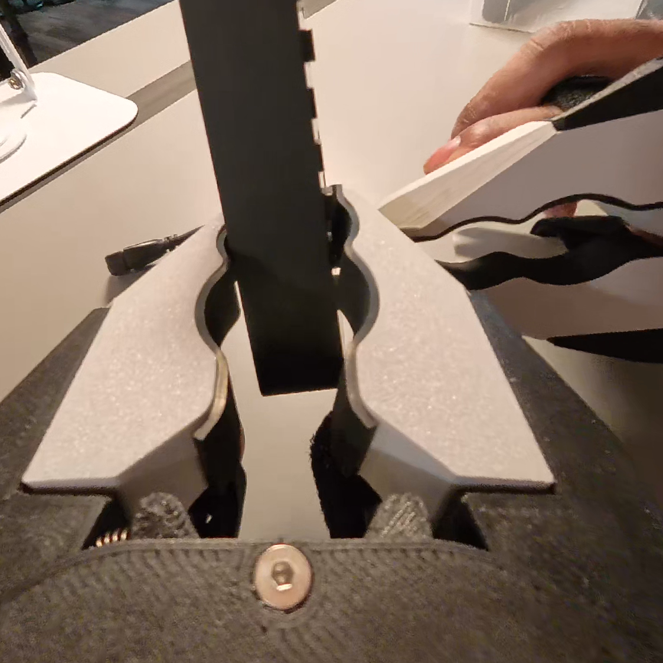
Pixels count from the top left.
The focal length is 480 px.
please estimate depth for the spot at x=94, y=72
1) 58 cm
2) 82 cm
3) 40 cm
3
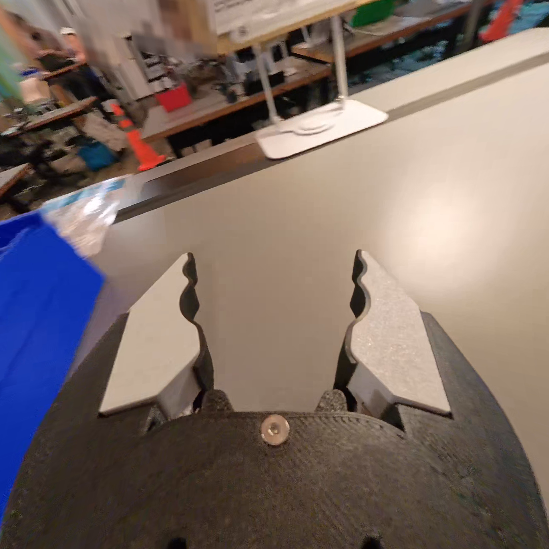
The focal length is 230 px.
please estimate depth for the spot at x=533, y=175
1) 37 cm
2) 25 cm
3) 56 cm
4) 83 cm
2
